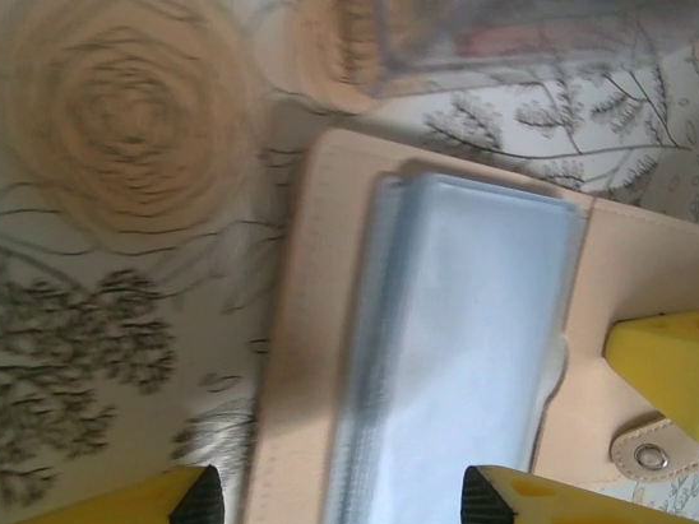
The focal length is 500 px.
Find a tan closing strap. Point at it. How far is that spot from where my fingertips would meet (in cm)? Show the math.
Where the fingertips would meet: at (343, 488), depth ~ 9.4 cm
Tan closing strap: at (656, 451), depth ~ 17.9 cm
Ahead = object depth - fingertip depth = 17.9 - 9.4 = 8.5 cm
Right of the fingertips ~ 11.6 cm
Down from the fingertips ~ 1.9 cm
Distance = sqrt(ahead**2 + right**2 + down**2) = sqrt(8.5**2 + 11.6**2 + 1.9**2) = 14.5 cm
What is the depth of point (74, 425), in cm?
8.4
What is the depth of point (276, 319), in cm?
10.0
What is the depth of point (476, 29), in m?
0.107
